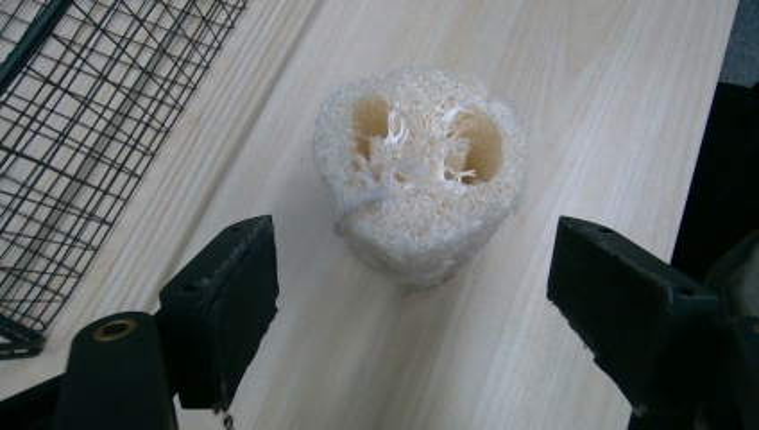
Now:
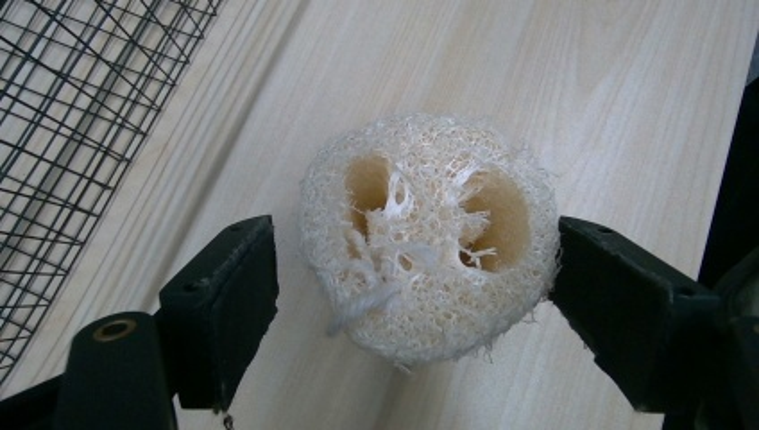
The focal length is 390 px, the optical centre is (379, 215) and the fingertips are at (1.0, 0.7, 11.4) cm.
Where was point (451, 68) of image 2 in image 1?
[451, 54]
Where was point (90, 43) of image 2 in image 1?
[125, 50]
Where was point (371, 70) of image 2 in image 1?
[379, 56]
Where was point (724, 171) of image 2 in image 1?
[700, 146]
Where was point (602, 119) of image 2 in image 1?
[587, 98]
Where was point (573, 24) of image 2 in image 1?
[562, 15]
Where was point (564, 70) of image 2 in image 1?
[553, 55]
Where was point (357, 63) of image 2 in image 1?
[367, 50]
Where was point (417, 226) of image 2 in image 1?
[410, 150]
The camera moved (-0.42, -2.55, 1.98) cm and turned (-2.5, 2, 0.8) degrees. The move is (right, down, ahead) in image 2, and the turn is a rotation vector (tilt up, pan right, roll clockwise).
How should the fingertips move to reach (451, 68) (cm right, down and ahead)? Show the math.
In image 1: (451, 54)
Lens distortion: small
With the camera's turn undone = (451, 54) rotated by (2.5, -2, -0.8) degrees = (436, 34)
Shift in y = 34 - 68 = -34 px
Pixels from centre = 34 - 215 = -181 px
Depth = (focal length * move down - pixels from centre * move ahead) / shift = (390 * (-2.55) - (-181) * 1.98) / (-34) = (-994.5 - (-358.38)) / (-34) = -636.12 / (-34) = 18.7 cm
Right of the camera = (x - centre x) * depth / focal length = (451 - 379) * 18.7 / 390 = 3.5 cm
Down from the camera = (y - centre y) * depth / focal length = (68 - 215) * 18.7 / 390 = -7.0 cm
Offset = (right, down, depth) - fingertips = (3.5, -7.0, 18.7) - (1.0, 0.7, 11.4) = (2.5, -7.7, 7.3) cm
Would closing now pinch that exact spot? no
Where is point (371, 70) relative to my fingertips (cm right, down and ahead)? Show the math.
In image 1: (379, 56)
Lens distortion: small
With the camera's turn undone = (379, 56) rotated by (2.5, -2, -0.8) degrees = (363, 36)
Shift in y = 36 - 70 = -34 px
Pixels from centre = 36 - 215 = -179 px
Depth = (focal length * move down - pixels from centre * move ahead) / shift = (390 * (-2.55) - (-179) * 1.98) / (-34) = (-994.5 - (-354.42)) / (-34) = -640.08 / (-34) = 18.8 cm
Right of the camera = (x - centre x) * depth / focal length = (371 - 379) * 18.8 / 390 = -0.4 cm
Down from the camera = (y - centre y) * depth / focal length = (70 - 215) * 18.8 / 390 = -7.0 cm
Offset = (right, down, depth) - fingertips = (-0.4, -7.0, 18.8) - (1.0, 0.7, 11.4) = (-1.4, -7.7, 7.4) cm
Would closing now pinch that exact spot? no
